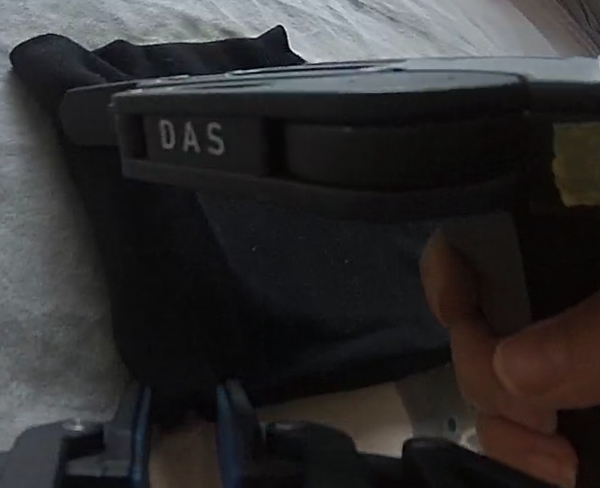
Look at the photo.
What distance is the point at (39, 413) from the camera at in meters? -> About 0.148 m.
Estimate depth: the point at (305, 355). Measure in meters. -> 0.193 m, roughly.
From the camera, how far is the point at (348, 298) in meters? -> It's about 0.222 m away.
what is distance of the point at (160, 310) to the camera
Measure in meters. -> 0.173 m.
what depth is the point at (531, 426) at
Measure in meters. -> It's 0.140 m away.
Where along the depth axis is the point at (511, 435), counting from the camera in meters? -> The depth is 0.142 m.
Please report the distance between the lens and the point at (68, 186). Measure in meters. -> It's roughly 0.196 m from the lens.
